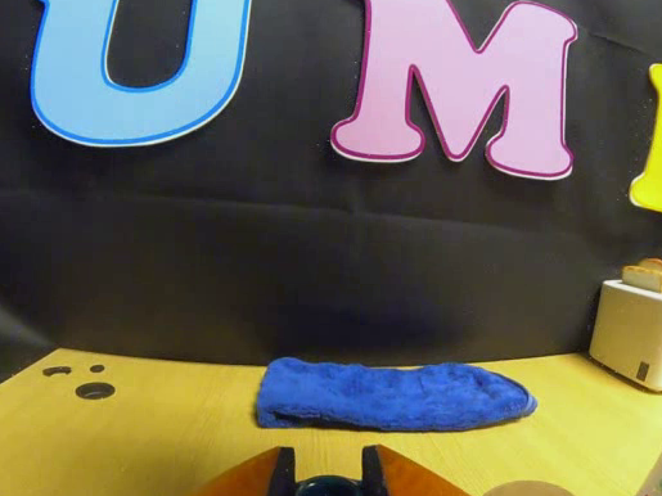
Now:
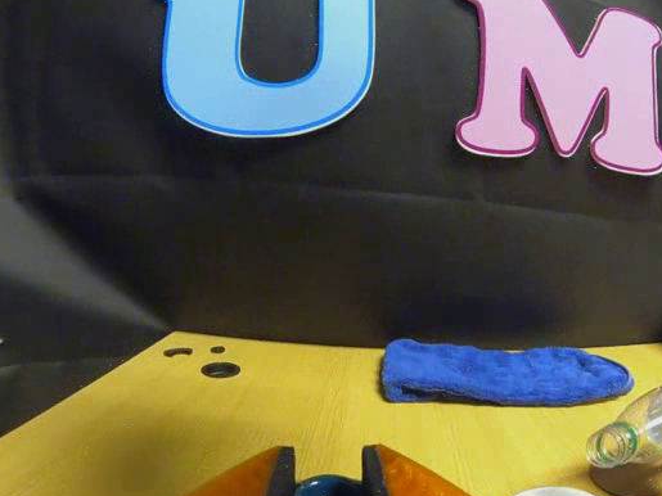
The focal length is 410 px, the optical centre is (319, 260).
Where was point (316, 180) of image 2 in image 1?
[181, 191]
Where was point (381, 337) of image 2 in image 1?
[264, 355]
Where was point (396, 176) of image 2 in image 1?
[265, 185]
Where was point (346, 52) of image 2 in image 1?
[215, 52]
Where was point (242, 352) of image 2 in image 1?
[120, 372]
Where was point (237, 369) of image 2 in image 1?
[112, 390]
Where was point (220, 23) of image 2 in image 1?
[91, 26]
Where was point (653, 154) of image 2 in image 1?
[558, 157]
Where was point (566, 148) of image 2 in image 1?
[457, 152]
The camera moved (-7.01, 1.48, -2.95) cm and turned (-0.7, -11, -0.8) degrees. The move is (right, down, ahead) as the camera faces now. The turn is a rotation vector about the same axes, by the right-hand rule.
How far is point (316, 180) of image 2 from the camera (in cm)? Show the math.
Match in image 1: (181, 191)
Lens distortion: too large to triangulate
Depth ≈ 52.4 cm
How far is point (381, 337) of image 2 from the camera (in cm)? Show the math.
Match in image 1: (264, 355)
Lens distortion: too large to triangulate
Depth ≈ 62.1 cm
